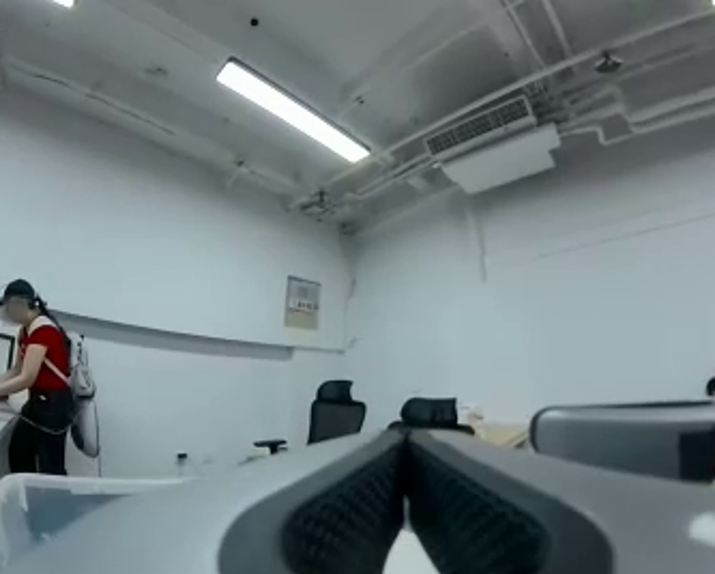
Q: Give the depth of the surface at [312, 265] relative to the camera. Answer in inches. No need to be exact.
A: approx. 144 in
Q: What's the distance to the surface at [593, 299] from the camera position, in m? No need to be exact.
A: approx. 2.10 m
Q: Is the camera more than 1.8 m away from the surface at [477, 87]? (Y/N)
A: Y
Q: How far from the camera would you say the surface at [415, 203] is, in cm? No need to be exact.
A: approx. 342 cm
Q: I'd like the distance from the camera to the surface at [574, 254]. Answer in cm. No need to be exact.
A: approx. 225 cm
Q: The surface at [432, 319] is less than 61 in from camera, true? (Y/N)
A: N
